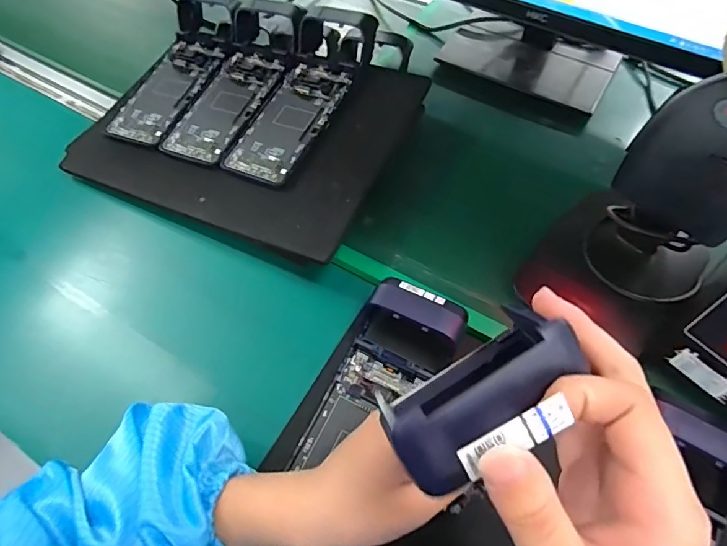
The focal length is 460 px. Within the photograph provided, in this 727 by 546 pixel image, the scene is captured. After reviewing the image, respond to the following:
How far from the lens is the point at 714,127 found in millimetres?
220

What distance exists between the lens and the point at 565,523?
13.5 cm

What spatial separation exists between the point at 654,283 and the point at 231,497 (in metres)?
0.379

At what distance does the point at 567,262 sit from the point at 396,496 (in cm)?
26.9

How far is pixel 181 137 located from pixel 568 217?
0.400 m

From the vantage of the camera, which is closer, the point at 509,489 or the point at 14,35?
the point at 509,489

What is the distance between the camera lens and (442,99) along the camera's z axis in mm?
593

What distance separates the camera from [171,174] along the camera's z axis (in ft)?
1.557

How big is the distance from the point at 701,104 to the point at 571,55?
0.454m

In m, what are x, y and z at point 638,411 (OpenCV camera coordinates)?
(0.087, 0.043, 0.148)

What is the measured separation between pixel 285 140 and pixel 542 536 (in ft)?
1.353

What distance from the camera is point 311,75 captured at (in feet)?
1.644

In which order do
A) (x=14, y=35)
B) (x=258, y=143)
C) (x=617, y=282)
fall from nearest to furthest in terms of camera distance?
(x=617, y=282) < (x=258, y=143) < (x=14, y=35)

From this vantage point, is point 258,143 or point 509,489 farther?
point 258,143

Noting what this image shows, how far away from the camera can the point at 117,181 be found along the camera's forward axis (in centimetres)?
49.2

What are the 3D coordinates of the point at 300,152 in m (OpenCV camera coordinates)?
(-0.063, -0.121, 0.458)

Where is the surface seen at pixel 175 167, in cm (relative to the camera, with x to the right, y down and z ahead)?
(-19.4, -11.0, 47.7)

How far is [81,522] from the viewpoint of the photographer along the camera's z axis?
26.9 cm

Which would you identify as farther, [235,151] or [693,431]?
[235,151]

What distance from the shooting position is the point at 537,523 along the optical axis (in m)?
0.133

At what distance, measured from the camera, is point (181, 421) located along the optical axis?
32.9 cm

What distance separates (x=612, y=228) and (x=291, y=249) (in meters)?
0.300

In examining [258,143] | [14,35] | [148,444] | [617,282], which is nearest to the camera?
[148,444]
